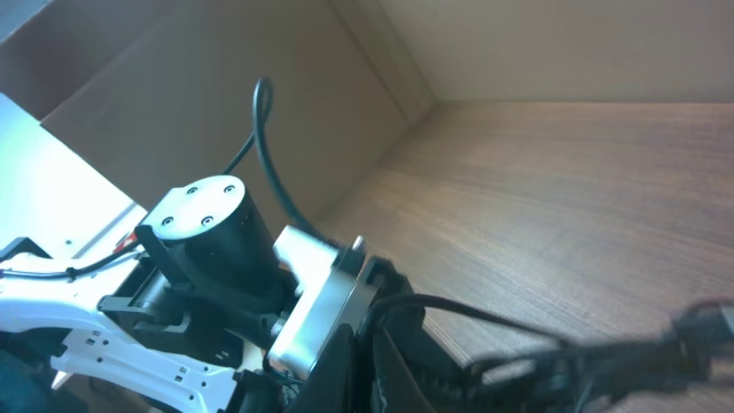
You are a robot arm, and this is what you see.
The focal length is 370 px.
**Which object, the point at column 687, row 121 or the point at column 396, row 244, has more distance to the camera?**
the point at column 396, row 244

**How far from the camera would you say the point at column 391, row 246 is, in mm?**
759 millimetres

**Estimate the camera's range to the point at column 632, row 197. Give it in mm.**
505 millimetres

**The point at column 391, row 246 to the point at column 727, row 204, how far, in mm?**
499 millimetres

